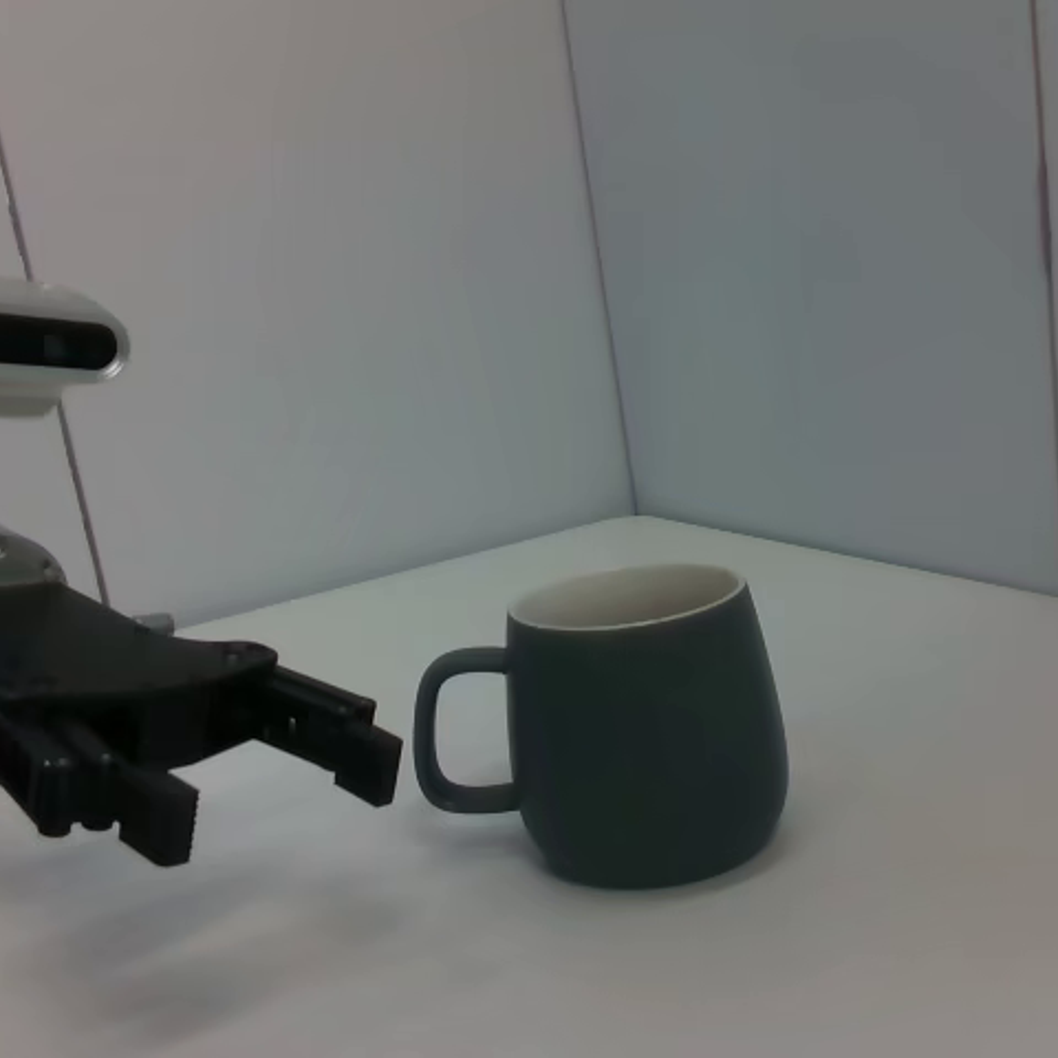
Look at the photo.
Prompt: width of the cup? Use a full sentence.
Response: Width-wise, the cup comes in at 0.135 metres.

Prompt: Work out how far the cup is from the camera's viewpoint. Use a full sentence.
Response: The scene depth at the cup is 0.426 metres.

